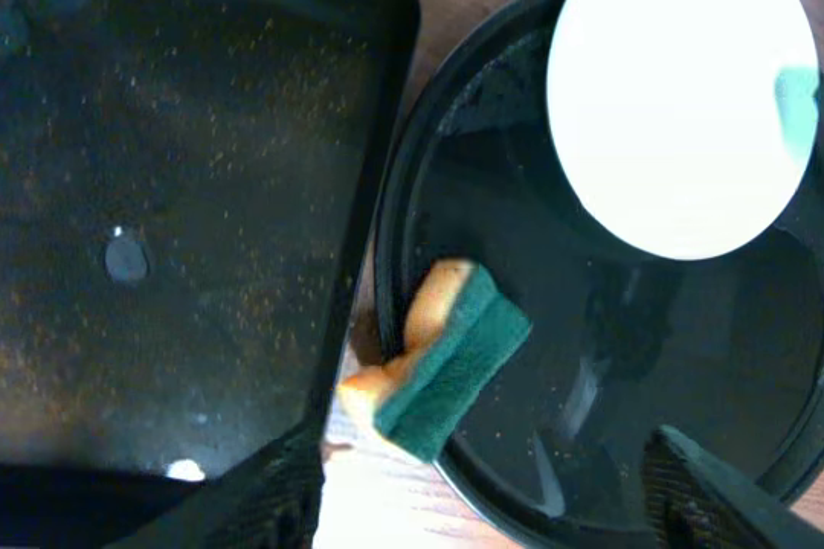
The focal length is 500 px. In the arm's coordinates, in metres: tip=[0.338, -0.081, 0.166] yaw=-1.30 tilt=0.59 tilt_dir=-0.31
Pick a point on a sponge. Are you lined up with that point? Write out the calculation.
Sponge: pixel (406, 398)
Where the gripper would land: (366, 347)
Error right in the picture: about 0.013 m
Error up in the picture: about -0.018 m
Picture right, in the arm's axes = (cos(yaw), sin(yaw)) = (cos(-1.30), sin(-1.30)) = (0.267, -0.964)
Picture up, in the arm's axes = (-sin(yaw), cos(yaw)) = (0.964, 0.267)
Move = error right * picture right + error up * picture up = 0.013 * (0.267, -0.964) + (-0.018) * (0.964, 0.267) = (-0.014, -0.017) m
Target = tip + move = (0.338, -0.081) + (-0.014, -0.017) = (0.324, -0.098) m
Length of the move = sqrt((-0.014)^2 + (-0.017)^2) = 0.022 m
Lined up (within 0.02 m)? 0.022 >= 0.02, so no
